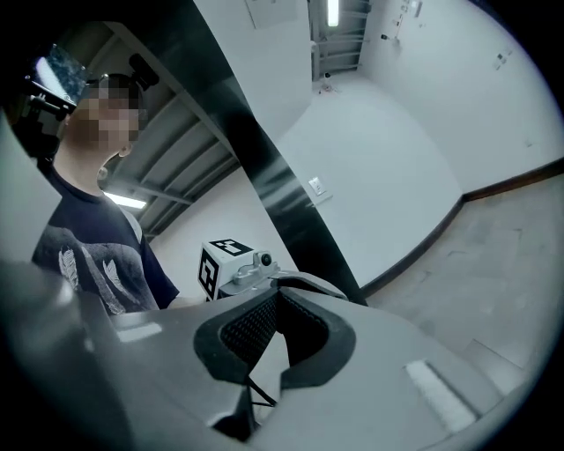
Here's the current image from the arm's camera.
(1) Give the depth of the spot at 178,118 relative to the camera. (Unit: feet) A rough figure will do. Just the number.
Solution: 4
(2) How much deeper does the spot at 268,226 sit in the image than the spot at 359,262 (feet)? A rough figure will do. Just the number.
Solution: 2
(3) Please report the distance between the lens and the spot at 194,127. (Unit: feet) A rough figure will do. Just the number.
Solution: 4
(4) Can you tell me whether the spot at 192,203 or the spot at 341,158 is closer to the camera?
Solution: spot at 341,158
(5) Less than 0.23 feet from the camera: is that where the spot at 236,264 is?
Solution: Nope.
